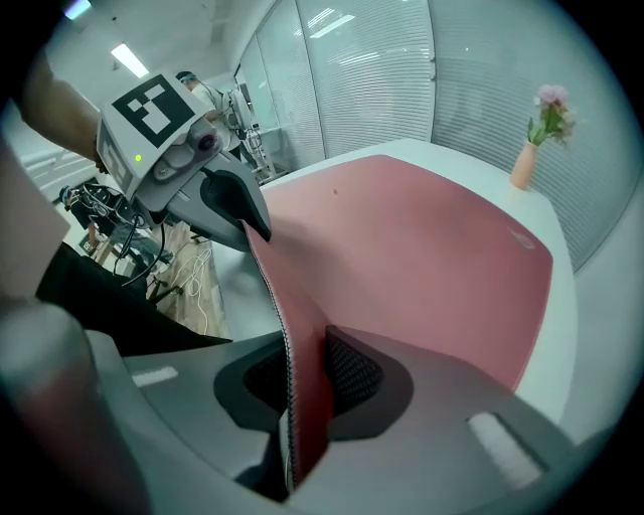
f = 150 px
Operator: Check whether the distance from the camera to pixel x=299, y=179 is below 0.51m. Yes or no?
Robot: Yes.
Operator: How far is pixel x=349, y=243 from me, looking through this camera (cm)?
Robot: 16.4cm.
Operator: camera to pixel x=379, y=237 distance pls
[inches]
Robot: 6.4in.
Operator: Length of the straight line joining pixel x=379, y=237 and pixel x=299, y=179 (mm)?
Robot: 232mm.
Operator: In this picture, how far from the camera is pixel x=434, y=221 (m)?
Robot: 0.171m.
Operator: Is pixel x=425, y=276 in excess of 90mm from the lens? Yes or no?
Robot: Yes.
